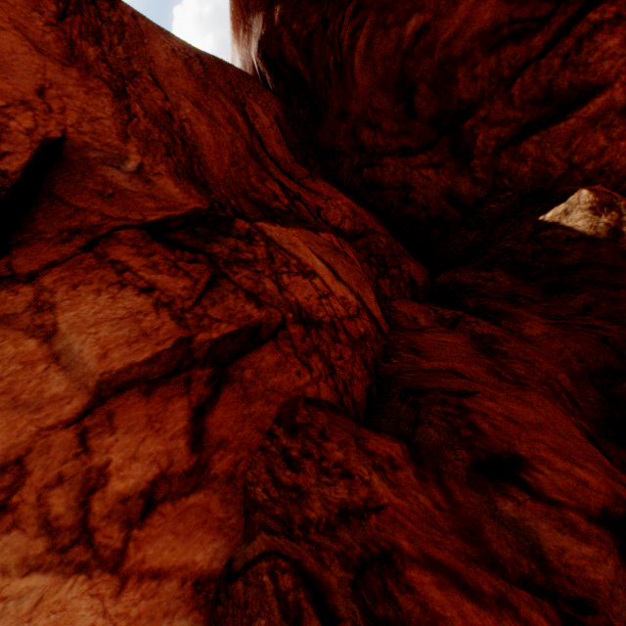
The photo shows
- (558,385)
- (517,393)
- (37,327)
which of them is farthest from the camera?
(558,385)

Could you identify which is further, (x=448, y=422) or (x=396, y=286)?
(x=396, y=286)

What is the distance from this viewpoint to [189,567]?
2350 mm

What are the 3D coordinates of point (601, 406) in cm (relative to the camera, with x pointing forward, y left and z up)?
(446, -411, -133)

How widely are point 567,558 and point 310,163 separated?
10.7 m

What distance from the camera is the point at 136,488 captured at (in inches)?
97.6

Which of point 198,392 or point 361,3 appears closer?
point 198,392

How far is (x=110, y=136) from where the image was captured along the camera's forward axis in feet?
16.5

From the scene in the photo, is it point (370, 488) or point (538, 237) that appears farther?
point (538, 237)

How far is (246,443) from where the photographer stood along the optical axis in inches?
117

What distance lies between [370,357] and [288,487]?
2.59 m

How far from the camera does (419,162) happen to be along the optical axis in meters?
9.08

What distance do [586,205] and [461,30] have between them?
15.8ft

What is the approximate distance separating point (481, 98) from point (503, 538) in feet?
28.9

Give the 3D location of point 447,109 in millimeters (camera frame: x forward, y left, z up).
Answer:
(7848, -3372, 5113)

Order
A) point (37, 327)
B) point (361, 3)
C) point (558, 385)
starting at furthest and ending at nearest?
point (361, 3) > point (558, 385) > point (37, 327)

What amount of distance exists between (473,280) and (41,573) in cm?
802

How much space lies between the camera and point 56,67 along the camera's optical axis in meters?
5.14

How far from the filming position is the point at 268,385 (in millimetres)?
3371

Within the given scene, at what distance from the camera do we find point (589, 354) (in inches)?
190

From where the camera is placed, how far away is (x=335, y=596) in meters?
1.91

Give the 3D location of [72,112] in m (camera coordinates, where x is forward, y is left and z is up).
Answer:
(4.89, 3.75, 3.12)

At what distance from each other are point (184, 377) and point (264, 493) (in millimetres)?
1311
